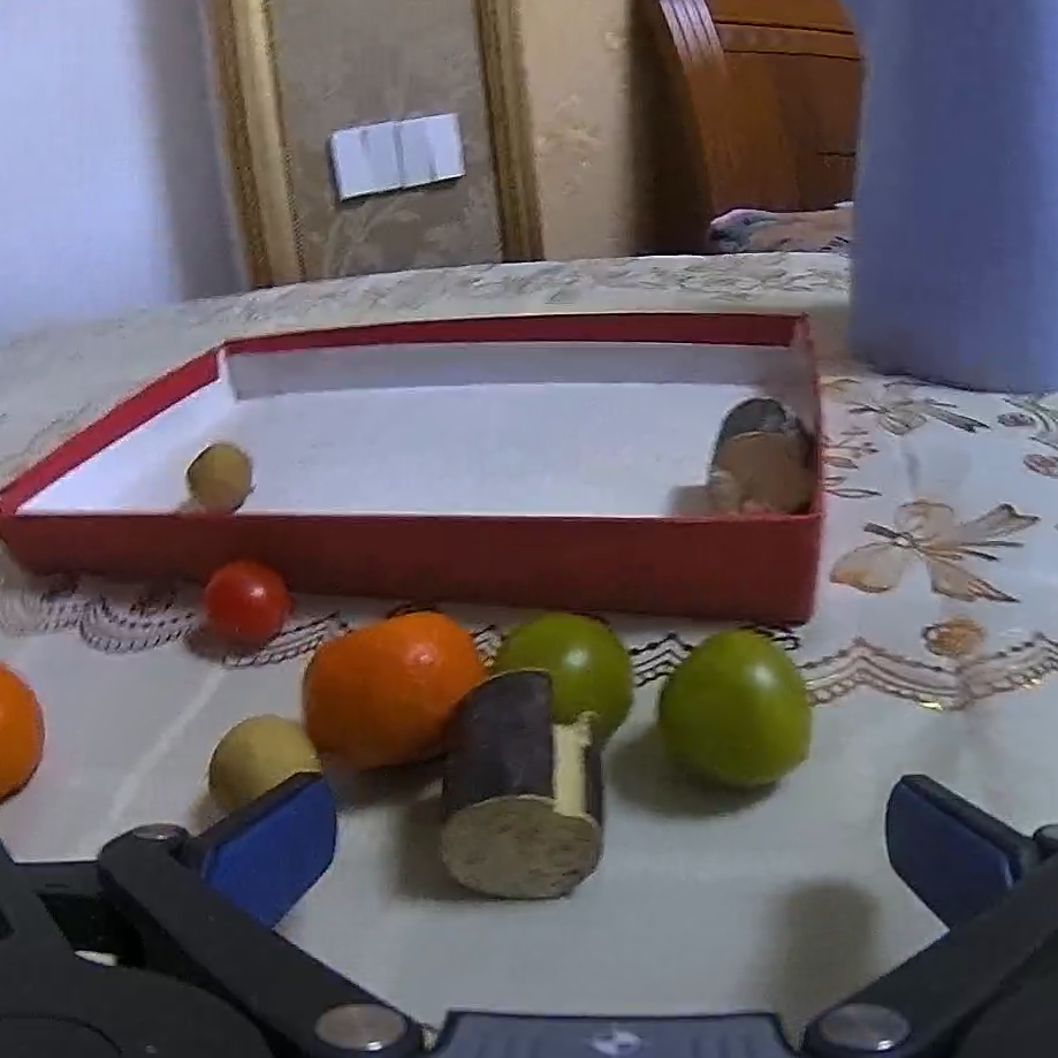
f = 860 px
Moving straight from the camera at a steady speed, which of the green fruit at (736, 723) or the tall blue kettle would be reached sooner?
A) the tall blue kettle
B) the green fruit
B) the green fruit
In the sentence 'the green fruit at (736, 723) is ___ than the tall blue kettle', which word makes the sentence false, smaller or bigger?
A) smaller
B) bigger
B) bigger
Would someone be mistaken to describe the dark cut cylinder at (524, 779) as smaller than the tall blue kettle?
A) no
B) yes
A) no
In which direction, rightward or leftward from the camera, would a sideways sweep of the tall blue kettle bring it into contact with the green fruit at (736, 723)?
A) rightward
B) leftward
B) leftward
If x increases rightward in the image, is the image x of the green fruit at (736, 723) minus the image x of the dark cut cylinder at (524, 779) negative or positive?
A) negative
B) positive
B) positive
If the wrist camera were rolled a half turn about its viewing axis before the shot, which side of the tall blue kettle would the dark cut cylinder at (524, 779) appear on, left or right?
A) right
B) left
A) right
